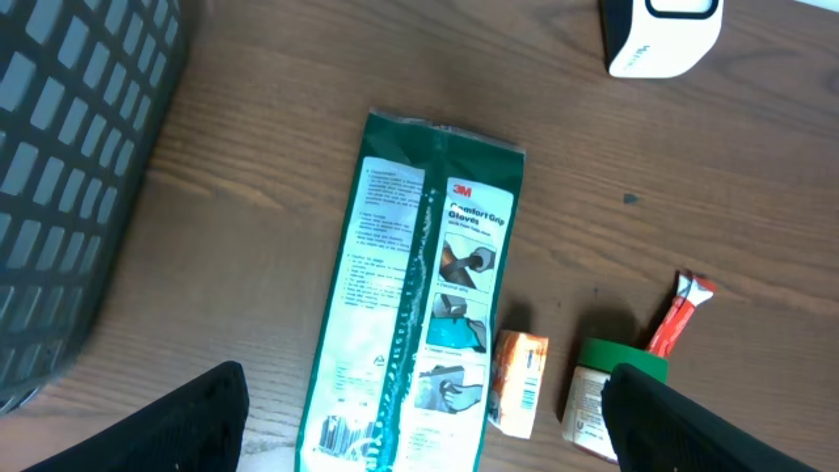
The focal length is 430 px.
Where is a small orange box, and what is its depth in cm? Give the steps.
Position in the image: (519, 359)
Edges: (508, 434), (523, 333)
Apparent size = √((523 - 508)² + (434 - 333)²) = 102 px
Actual size ≈ 7.5 cm
Depth = focal length × actual size / apparent size = 430 × 7.5 / 102 = 31.6 cm
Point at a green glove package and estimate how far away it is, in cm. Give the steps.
Position in the image: (395, 411)
Edges: (331, 290), (494, 317)
Apparent size = √((494 - 331)² + (317 - 290)²) = 165 px
Actual size ≈ 12.9 cm
Depth = focal length × actual size / apparent size = 430 × 12.9 / 165 = 33.6 cm
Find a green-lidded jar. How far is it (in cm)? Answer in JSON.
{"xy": [604, 354], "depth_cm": 34.7}
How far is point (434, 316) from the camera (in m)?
0.320
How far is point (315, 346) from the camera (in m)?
0.353
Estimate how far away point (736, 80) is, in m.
0.450
